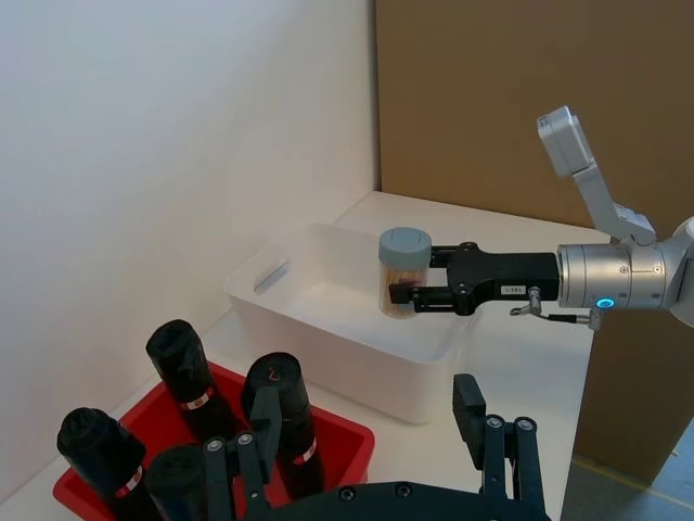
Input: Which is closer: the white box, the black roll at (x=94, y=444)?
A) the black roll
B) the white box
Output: A
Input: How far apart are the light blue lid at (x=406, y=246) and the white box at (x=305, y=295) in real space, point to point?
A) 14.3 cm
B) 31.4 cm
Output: B
